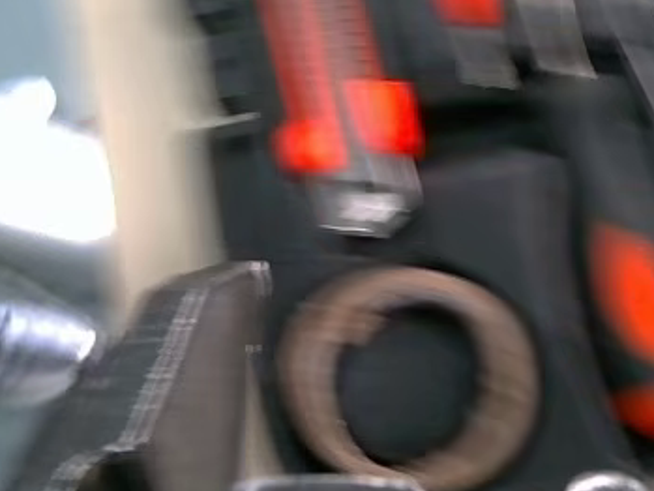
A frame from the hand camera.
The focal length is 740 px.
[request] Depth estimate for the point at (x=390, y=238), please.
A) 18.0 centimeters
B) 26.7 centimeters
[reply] A
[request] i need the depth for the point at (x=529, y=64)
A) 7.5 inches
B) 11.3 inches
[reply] A
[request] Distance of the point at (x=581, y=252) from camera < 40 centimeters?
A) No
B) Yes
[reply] B
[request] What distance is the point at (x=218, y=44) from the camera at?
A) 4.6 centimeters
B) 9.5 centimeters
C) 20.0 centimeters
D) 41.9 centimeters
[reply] C
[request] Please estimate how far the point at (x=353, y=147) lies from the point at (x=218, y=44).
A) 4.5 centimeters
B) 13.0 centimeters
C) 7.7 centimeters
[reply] A
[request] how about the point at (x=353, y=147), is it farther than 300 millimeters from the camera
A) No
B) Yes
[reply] A
